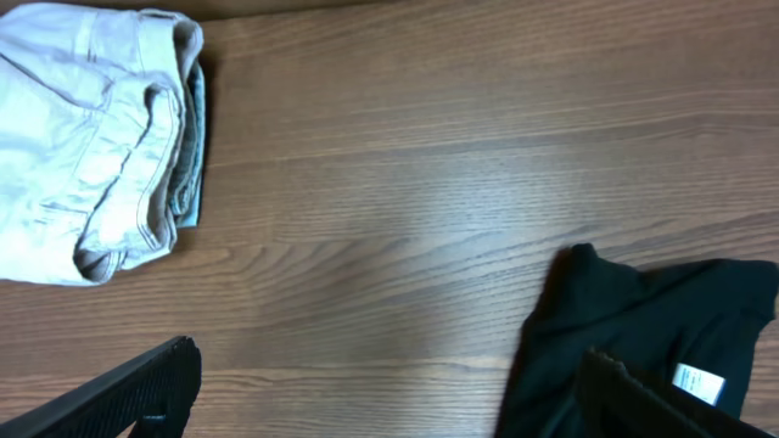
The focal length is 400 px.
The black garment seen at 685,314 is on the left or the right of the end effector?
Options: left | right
right
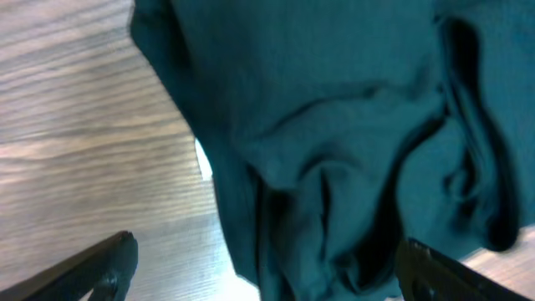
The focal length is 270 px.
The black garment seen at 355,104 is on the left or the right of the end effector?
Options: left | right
right
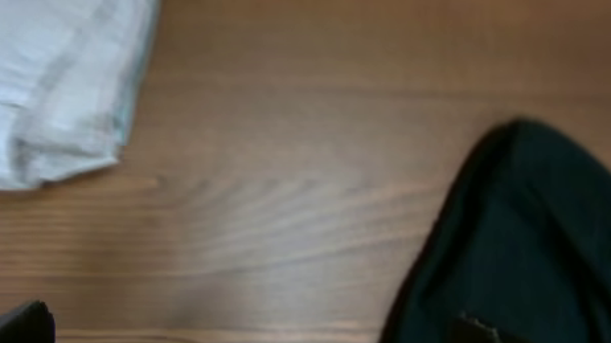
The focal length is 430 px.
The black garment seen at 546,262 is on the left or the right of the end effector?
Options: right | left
right
